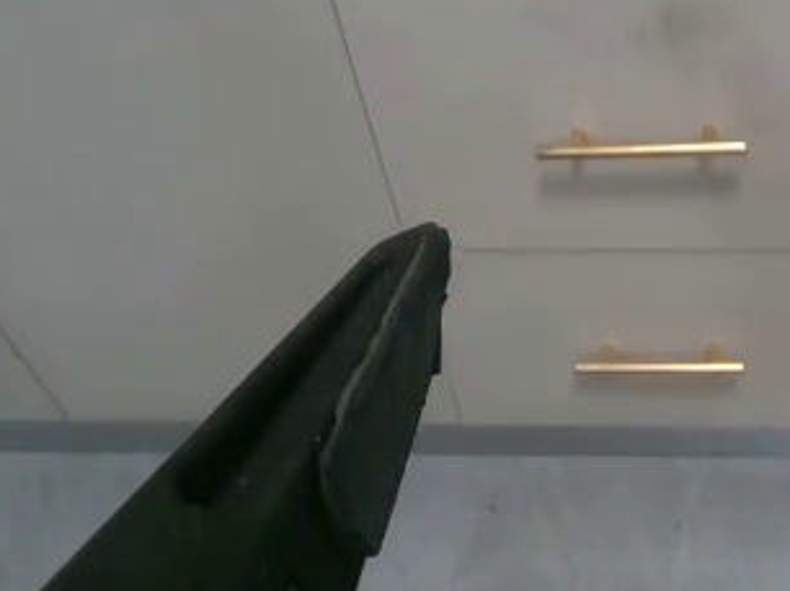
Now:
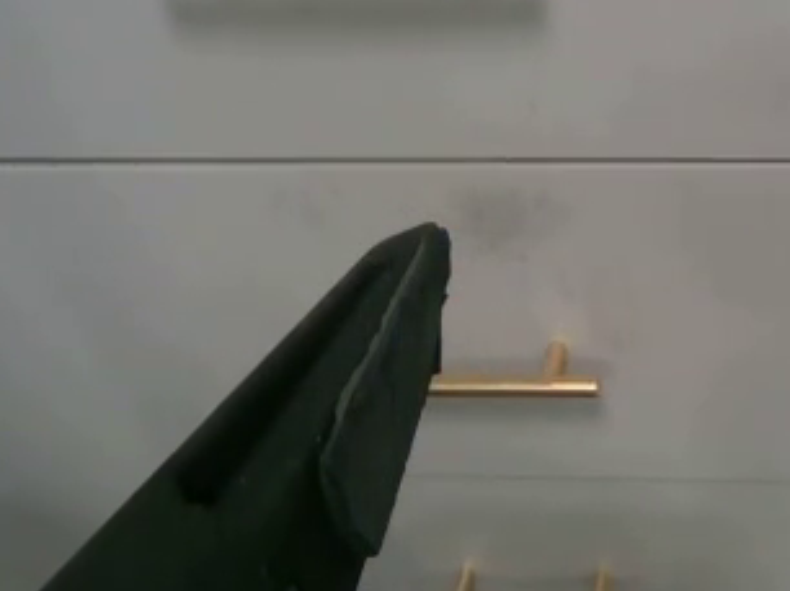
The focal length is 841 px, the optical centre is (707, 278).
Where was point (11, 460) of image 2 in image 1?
[274, 251]
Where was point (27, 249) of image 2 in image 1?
[346, 54]
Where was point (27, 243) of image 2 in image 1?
[347, 50]
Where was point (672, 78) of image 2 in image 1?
out of view
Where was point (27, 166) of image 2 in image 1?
out of view
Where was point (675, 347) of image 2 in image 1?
[789, 128]
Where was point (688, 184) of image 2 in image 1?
out of view
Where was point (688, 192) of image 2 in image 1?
out of view
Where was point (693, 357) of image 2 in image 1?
out of view
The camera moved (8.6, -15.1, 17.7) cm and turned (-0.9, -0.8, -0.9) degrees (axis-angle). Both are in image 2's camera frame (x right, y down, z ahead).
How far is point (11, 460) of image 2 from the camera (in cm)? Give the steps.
Match in image 1: (274, 251)
Lens distortion: too large to triangulate
Depth ≈ 51.6 cm
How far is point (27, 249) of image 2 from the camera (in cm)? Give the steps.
Match in image 1: (346, 54)
Lens distortion: too large to triangulate
Depth ≈ 39.2 cm
